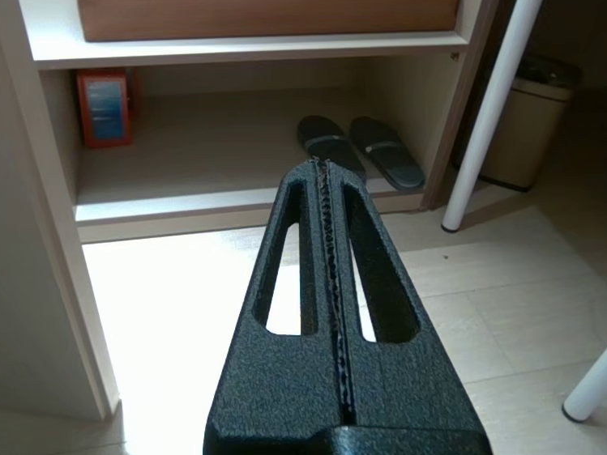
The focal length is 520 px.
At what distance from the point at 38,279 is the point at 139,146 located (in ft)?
2.422

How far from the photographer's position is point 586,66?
6.044 ft

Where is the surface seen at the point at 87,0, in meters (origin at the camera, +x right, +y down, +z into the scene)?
(-0.359, -0.376, 0.835)

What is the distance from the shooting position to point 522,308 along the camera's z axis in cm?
110.3

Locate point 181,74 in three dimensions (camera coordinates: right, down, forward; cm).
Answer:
(-33.8, -42.5, 142.5)

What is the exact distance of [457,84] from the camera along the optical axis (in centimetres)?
108.3

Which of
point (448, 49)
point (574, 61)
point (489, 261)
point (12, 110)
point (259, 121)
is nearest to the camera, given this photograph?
point (12, 110)

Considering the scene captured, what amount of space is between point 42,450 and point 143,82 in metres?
0.969

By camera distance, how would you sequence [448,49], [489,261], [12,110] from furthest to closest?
[489,261] > [448,49] > [12,110]

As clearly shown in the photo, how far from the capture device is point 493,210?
1.324 m

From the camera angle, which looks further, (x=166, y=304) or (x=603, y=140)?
(x=603, y=140)

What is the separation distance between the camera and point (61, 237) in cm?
57.0

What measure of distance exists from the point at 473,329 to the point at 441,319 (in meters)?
0.063

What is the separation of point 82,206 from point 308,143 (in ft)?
1.814

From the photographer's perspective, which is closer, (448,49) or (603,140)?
(448,49)

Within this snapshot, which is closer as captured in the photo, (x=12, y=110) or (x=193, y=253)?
(x=12, y=110)

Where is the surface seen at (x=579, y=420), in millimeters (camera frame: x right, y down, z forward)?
(465, 326, 931)

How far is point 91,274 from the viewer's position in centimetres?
105.9

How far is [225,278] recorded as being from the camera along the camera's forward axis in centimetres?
107.7

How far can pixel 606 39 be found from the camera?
179.4 centimetres

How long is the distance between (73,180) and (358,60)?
0.859 m

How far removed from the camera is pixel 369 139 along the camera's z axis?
133.3 cm

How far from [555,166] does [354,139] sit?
578 millimetres
